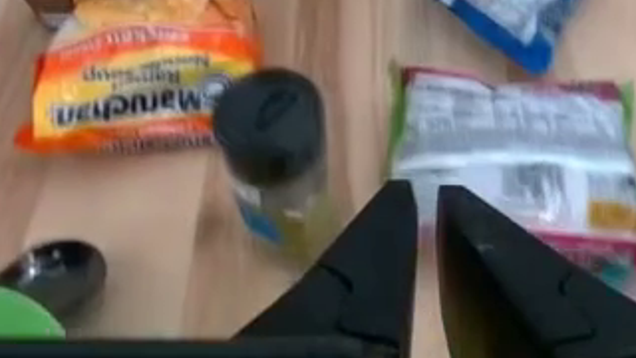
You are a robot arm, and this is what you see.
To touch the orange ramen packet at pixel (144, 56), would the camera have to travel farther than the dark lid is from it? Yes
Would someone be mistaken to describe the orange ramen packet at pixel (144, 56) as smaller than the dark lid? Yes
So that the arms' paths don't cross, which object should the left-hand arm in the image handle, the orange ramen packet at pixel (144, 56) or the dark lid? The orange ramen packet
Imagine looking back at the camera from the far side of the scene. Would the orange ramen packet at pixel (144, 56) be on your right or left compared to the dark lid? Right
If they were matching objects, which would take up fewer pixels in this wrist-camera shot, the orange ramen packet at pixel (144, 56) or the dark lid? The orange ramen packet
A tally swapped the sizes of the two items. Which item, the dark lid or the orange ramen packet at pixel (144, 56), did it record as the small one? The orange ramen packet
